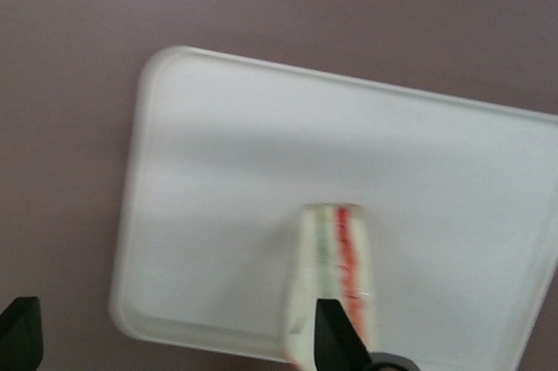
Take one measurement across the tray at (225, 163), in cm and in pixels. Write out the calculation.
True size ≈ 39.2 cm
Edge pixels: (123, 194), (552, 274)
Apparent size = sqrt((552 - 123)^2 + (274 - 194)^2) = 436 px
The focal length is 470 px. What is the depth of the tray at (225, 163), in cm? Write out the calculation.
Distance = focal length * true size / apparent size = 470 * 39.2 / 436 = 42.3 cm
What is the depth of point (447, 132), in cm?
38.8
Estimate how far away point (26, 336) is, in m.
0.138
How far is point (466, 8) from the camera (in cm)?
36.7
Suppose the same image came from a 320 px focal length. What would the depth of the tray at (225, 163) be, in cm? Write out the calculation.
Distance = focal length * true size / apparent size = 320 * 39.2 / 436 = 28.8 cm
